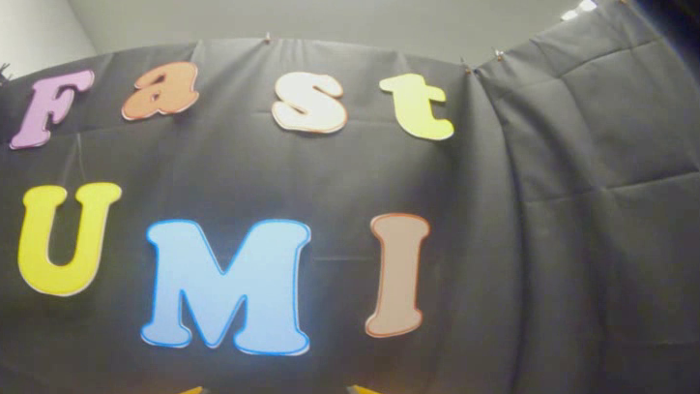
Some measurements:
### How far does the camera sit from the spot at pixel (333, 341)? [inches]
Its depth is about 23.9 in.

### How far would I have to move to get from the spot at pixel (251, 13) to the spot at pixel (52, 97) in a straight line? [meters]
My estimate is 0.827 m.

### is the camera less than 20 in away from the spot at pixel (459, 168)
No.

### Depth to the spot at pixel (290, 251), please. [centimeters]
Roughly 63.4 cm.

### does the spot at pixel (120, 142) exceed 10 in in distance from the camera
Yes.

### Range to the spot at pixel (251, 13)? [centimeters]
101.9 cm.

